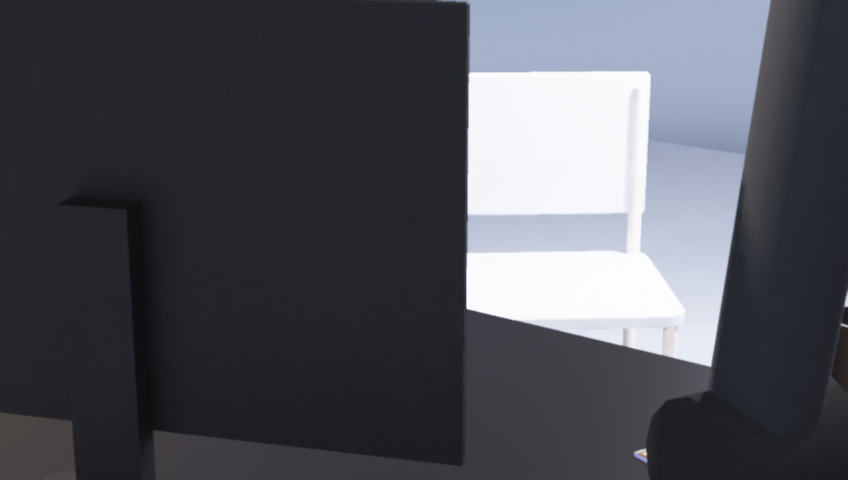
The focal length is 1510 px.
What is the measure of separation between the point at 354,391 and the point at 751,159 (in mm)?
345

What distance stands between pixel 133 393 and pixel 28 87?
0.785 ft

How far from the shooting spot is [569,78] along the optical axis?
3.128 m

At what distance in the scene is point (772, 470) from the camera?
0.971m

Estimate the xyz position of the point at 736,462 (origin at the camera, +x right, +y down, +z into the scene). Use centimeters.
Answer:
(20.0, 14.2, 96.5)

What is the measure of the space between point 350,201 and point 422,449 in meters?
0.192

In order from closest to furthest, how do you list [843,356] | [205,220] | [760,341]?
[760,341] → [205,220] → [843,356]

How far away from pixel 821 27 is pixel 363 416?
17.37 inches

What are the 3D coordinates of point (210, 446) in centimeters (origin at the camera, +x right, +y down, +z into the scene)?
(-19.4, 18.7, 136.9)

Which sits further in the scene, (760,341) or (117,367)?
(117,367)

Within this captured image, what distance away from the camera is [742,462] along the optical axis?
0.960 meters

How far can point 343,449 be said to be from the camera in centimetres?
112.3

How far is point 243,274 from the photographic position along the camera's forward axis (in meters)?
1.106

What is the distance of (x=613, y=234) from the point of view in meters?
5.042

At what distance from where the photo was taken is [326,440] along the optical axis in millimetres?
1125

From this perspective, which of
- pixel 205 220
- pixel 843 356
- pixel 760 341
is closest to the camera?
pixel 760 341

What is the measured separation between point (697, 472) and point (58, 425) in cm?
66.8

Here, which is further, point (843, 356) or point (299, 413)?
point (843, 356)

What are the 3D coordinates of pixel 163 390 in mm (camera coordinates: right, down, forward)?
(-199, 115, 1151)

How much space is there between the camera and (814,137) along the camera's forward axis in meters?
0.903

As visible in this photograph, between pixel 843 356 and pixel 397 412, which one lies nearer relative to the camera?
pixel 397 412

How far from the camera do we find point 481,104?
313.2 cm

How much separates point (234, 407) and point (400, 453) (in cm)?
13.2
